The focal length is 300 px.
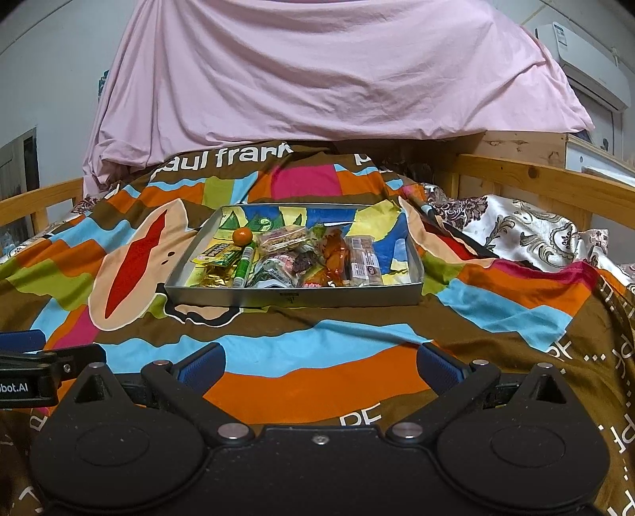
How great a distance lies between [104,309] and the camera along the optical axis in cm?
32.9

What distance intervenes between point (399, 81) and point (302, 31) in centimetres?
32.3

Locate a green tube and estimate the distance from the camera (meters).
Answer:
[243, 266], 0.425 meters

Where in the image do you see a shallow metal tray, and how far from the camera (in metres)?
[294, 297], 0.359 metres

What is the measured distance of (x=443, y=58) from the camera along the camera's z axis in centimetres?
54.4

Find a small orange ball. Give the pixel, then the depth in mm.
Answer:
(242, 236), 464 mm

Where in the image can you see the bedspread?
(496, 310)

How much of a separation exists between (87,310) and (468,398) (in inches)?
16.67

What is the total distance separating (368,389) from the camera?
22.5 cm

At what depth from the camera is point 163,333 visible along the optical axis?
0.313 metres

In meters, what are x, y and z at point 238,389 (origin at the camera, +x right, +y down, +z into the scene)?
(-0.069, 0.097, 0.229)

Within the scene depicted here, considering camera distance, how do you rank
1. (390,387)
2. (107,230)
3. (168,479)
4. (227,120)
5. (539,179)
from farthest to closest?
(227,120) → (107,230) → (539,179) → (390,387) → (168,479)

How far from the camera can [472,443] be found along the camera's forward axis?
0.047 m

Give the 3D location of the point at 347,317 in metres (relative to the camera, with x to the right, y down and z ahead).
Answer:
(0.030, 0.049, 0.335)

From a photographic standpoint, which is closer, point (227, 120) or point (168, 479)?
point (168, 479)

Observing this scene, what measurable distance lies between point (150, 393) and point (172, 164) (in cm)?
71.2

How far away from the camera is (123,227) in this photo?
46.8 cm

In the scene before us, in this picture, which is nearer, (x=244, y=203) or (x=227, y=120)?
(x=244, y=203)

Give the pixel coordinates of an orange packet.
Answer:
[334,251]

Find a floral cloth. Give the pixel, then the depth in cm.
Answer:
(528, 234), 33.5 cm

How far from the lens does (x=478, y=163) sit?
58.8 cm

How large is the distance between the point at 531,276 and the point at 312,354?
0.804ft

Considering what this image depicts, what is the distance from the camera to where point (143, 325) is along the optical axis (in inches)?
12.59
